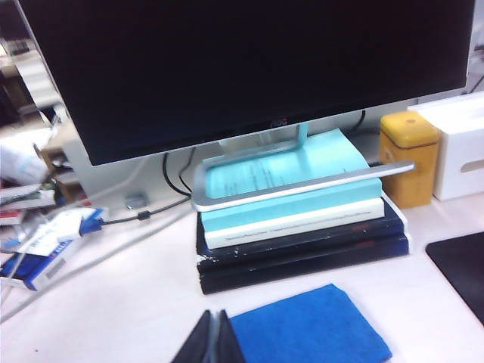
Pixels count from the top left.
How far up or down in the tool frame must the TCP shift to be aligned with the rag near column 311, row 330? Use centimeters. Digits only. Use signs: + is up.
-26.9
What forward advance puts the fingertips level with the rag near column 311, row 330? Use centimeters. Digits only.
18.6
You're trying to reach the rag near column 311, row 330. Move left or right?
right
